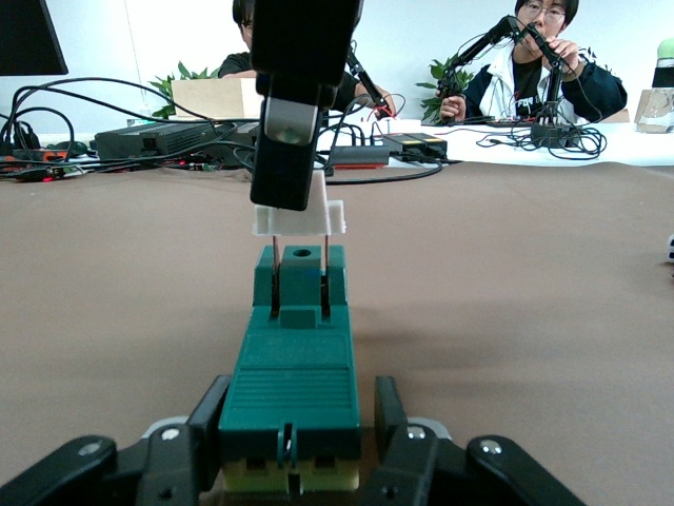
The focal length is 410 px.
**Question:** distance camera pixel 400,365
(in cm) Return JSON.
**Answer:** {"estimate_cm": 19.5}

**Question:** What's the depth of pixel 330,44 in this frame, in cm? Return JSON.
**Answer:** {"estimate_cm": 13.3}

**Question:** please estimate depth for pixel 65,310
(in cm) Return JSON.
**Answer:** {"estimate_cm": 24.9}

**Question:** Give the range difference of pixel 498,385 relative to pixel 91,445. (in cm) Return JSON.
**Answer:** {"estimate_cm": 7.5}

